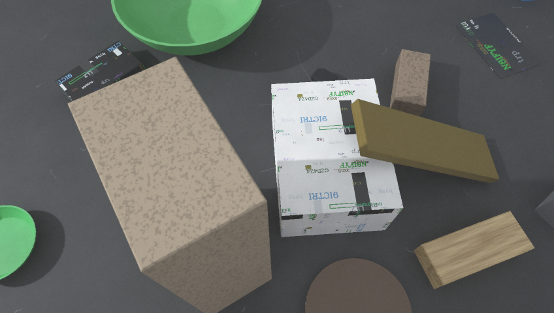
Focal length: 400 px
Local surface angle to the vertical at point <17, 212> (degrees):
30
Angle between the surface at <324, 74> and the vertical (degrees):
90
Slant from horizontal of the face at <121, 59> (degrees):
0
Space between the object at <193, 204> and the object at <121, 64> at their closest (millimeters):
144
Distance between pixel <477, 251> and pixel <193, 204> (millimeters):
257
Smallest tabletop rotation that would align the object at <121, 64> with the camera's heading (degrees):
45
